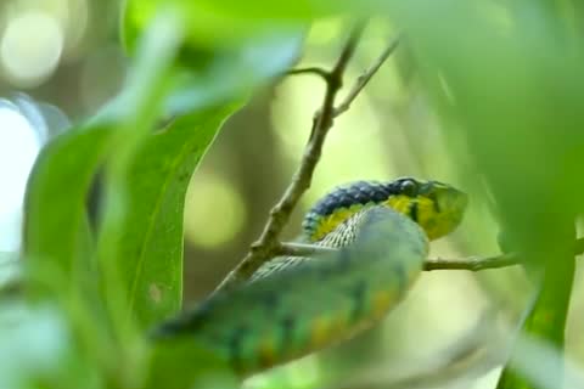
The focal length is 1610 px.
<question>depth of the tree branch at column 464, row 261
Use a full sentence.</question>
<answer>The estimated depth of the tree branch at column 464, row 261 from the camera is 57.0 cm.</answer>
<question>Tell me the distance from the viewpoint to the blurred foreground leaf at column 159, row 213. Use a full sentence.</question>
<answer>Relative to the camera, the blurred foreground leaf at column 159, row 213 sits at a depth of 53.9 cm.</answer>
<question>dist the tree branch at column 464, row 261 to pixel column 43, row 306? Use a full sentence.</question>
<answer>Between the tree branch at column 464, row 261 and pixel column 43, row 306, the distance is 22.8 cm.</answer>
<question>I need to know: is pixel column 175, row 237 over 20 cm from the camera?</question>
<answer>yes</answer>
